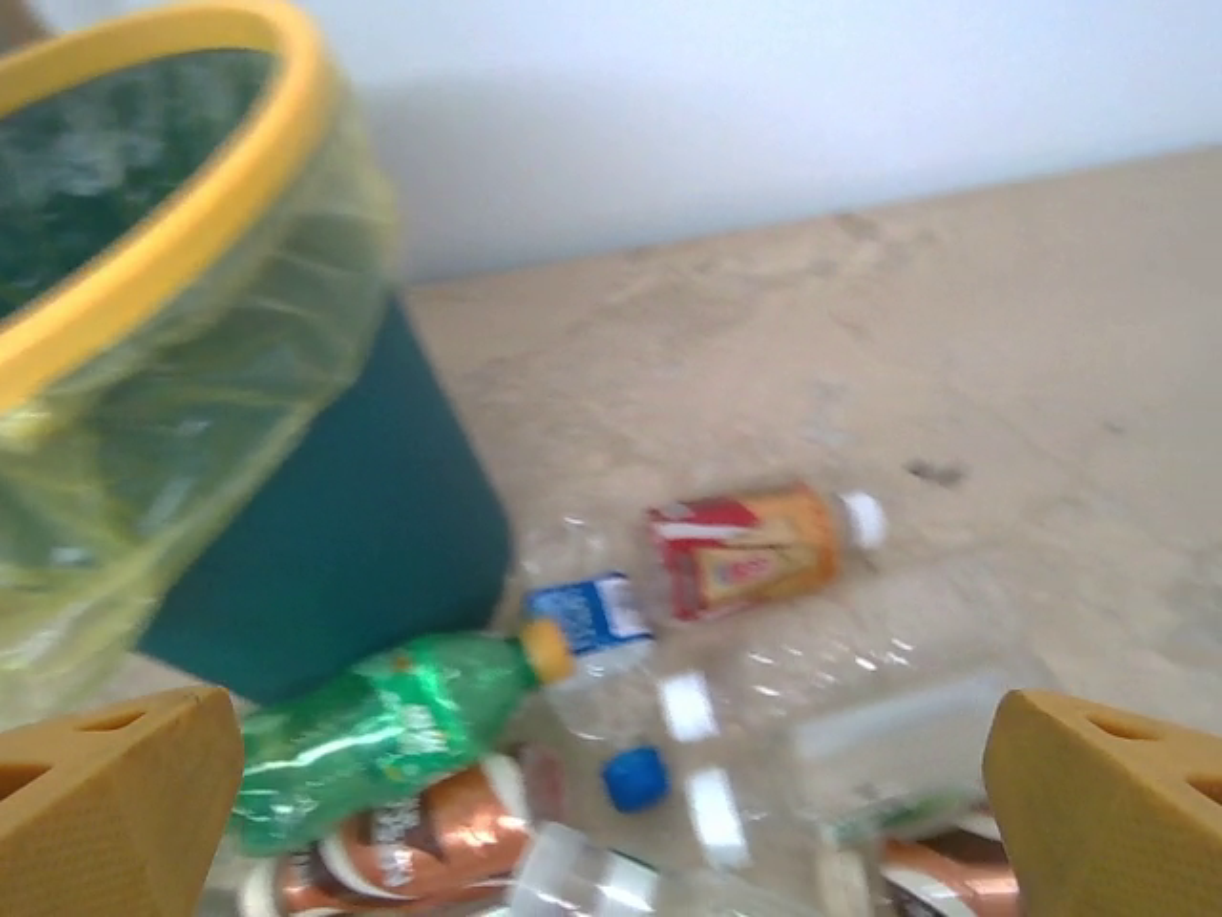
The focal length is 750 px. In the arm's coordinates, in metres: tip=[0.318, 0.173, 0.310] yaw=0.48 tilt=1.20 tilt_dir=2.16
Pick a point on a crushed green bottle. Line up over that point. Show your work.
Crushed green bottle: at (413, 715)
Spot straight below the gripper: below the image
Gap right in the image ≈ -0.145 m
Gap up in the image ≈ 0.091 m
Image right, in the arm's axes = (cos(yaw), sin(yaw)) = (cos(0.48), sin(0.48)) = (0.887, 0.462)
Image up, in the arm's axes = (-sin(yaw), cos(yaw)) = (-0.462, 0.887)
Move = gap right × image right + gap up × image up = -0.145 × (0.887, 0.462) + 0.091 × (-0.462, 0.887) = (-0.171, 0.014) m
New position = tip + move = (0.318, 0.173) + (-0.171, 0.014) = (0.147, 0.187) m
Distance to move = √((-0.171)² + 0.014²) = 0.172 m
Already lined up (within 0.02 m)? 0.172 ≥ 0.02, so no
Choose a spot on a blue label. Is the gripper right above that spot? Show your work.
Blue label: at (596, 612)
Spot straight below the gripper: below the image
Gap right in the image ≈ -0.080 m
Gap up in the image ≈ 0.161 m
Image right, in the arm's axes = (cos(yaw), sin(yaw)) = (cos(0.48), sin(0.48)) = (0.887, 0.462)
Image up, in the arm's axes = (-sin(yaw), cos(yaw)) = (-0.462, 0.887)
Move = gap right × image right + gap up × image up = -0.080 × (0.887, 0.462) + 0.161 × (-0.462, 0.887) = (-0.145, 0.106) m
New position = tip + move = (0.318, 0.173) + (-0.145, 0.106) = (0.173, 0.279) m
Distance to move = √((-0.145)² + 0.106²) = 0.180 m
Lined up (within 0.02 m)? 0.180 ≥ 0.02, so no
